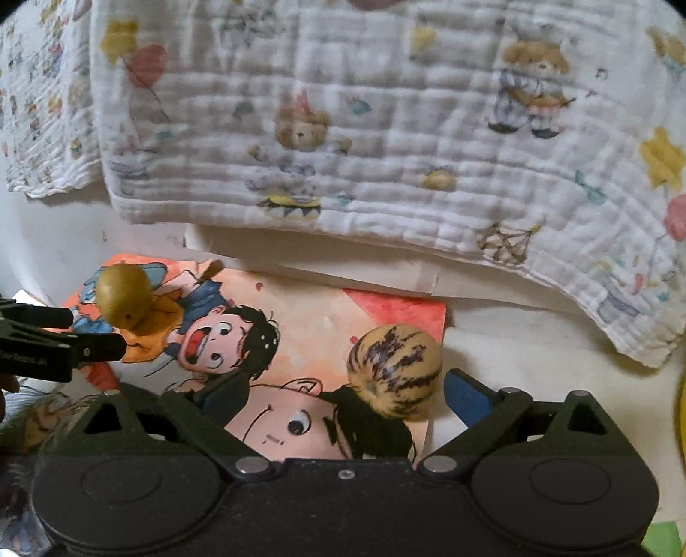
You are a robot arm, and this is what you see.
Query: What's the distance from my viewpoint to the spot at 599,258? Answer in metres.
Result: 0.131
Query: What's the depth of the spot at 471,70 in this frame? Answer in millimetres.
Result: 117
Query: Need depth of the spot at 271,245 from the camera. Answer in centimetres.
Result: 22.2
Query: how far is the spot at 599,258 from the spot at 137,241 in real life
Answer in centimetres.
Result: 41.1
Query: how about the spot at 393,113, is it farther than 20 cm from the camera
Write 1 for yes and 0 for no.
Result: 0
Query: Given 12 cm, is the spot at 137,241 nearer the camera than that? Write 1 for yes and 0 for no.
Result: 0
